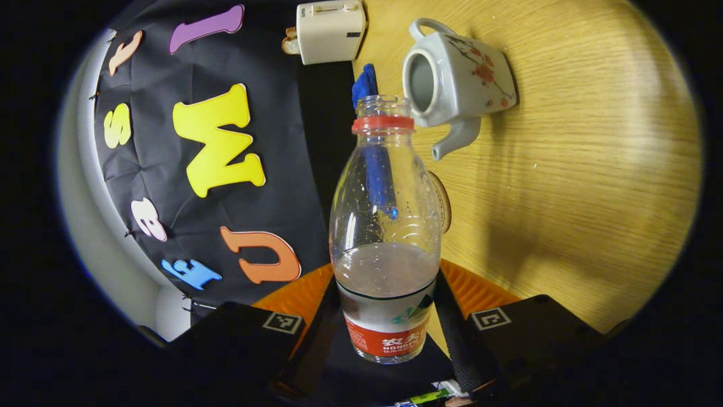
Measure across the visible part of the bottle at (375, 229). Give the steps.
True span: about 5.4 cm
Edges: (330, 229), (440, 229)
Span in the image = 440 - 330 = 110 px
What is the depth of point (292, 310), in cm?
7.5
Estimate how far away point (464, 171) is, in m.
0.23
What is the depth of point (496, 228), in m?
0.20
